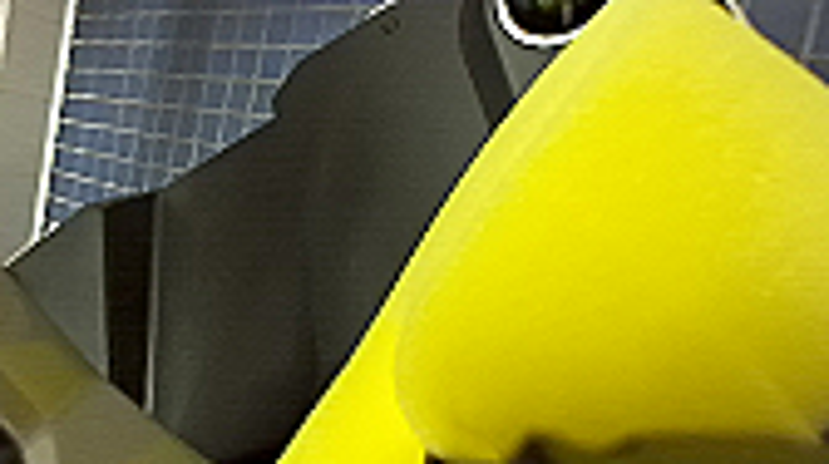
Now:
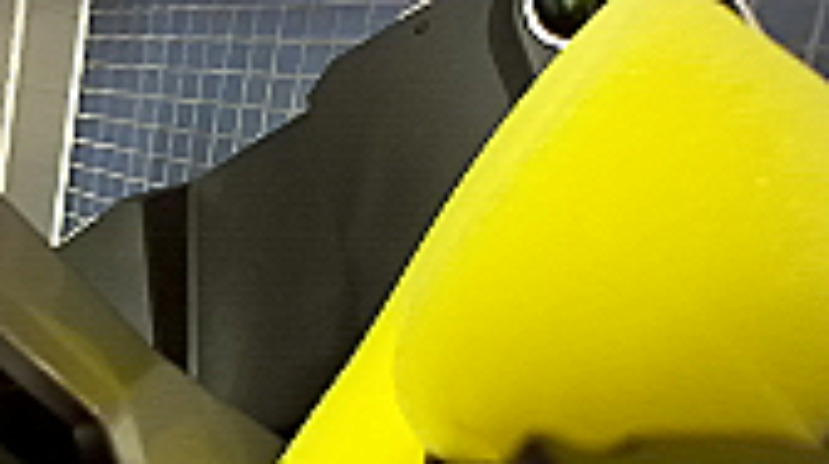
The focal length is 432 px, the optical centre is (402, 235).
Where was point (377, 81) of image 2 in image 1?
[345, 83]
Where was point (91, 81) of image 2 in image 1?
[75, 86]
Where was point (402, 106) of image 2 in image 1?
[370, 110]
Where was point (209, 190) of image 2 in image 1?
[176, 198]
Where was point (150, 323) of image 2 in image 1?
[105, 340]
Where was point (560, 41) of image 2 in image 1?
[542, 41]
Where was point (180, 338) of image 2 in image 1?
[138, 357]
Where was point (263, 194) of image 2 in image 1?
[231, 204]
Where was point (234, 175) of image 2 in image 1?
[203, 182]
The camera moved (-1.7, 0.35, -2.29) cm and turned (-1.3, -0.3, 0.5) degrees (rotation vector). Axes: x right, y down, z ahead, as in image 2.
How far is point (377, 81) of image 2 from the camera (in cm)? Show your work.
Match in image 1: (345, 83)
Lens distortion: small
Without the rotation = (345, 83) rotated by (1.3, 0.3, -0.5) degrees = (345, 73)
Shift in x = 345 - 377 = -32 px
Pixels from centre = 345 - 402 = -57 px
Depth = (focal length * move right - pixels from centre * move ahead) / shift = (432 * (-1.7) - (-57) * (-2.29)) / (-32) = (-734.4 - 130.53) / (-32) = -864.93 / (-32) = 27.0 cm
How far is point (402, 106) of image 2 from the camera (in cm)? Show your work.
Match in image 1: (370, 110)
Lens distortion: small
Without the rotation = (370, 110) rotated by (1.3, 0.3, -0.5) degrees = (371, 100)
Shift in x = 371 - 402 = -31 px
Pixels from centre = 371 - 402 = -31 px
Depth = (focal length * move right - pixels from centre * move ahead) / shift = (432 * (-1.7) - (-31) * (-2.29)) / (-31) = (-734.4 - 70.99) / (-31) = -805.39 / (-31) = 26.0 cm
